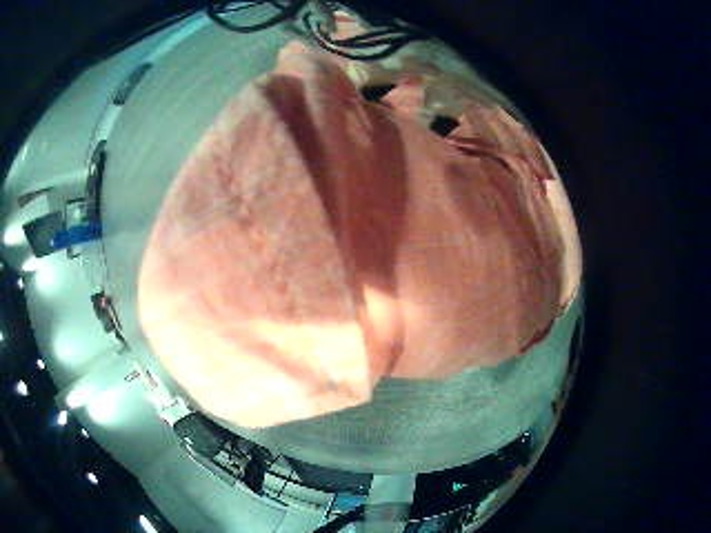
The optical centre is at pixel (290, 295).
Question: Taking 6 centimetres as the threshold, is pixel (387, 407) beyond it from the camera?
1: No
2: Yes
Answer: 2

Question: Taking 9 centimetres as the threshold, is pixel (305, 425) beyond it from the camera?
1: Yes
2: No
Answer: 1

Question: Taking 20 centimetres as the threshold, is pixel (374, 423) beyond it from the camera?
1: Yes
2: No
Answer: 2

